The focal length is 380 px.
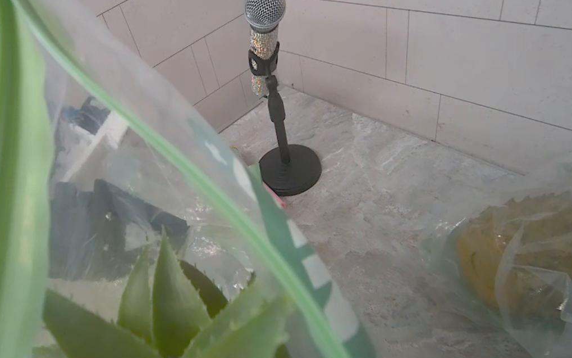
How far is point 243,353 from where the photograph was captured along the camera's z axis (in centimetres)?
8.0

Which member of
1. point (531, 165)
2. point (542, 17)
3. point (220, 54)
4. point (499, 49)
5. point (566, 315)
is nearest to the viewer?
point (566, 315)

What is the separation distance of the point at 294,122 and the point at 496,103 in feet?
1.127

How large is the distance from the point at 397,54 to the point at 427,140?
14.5 cm

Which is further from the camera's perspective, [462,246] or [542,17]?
[542,17]

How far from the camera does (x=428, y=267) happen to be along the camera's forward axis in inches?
21.11

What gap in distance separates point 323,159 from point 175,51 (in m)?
0.373

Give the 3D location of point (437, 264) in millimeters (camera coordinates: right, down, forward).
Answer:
(177, 97, 522)

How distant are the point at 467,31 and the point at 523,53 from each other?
71mm

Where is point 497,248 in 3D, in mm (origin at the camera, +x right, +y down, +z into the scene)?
(197, 61, 424)

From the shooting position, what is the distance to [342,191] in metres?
0.657

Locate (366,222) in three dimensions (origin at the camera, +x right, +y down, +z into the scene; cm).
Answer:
(11.1, 6.0, 60.6)

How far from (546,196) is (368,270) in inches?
8.18

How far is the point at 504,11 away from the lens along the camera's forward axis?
1.744ft

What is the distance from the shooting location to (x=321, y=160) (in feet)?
2.355

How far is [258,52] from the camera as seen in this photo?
54.2 centimetres

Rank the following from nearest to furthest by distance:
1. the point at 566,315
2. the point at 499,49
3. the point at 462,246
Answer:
the point at 566,315 < the point at 462,246 < the point at 499,49

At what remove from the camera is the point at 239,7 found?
2.712ft

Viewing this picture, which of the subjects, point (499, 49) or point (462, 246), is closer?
point (462, 246)

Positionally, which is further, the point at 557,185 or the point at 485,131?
the point at 485,131

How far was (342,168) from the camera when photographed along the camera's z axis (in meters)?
0.692

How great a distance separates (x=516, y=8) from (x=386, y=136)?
262 millimetres

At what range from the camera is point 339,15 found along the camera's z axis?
2.342 ft
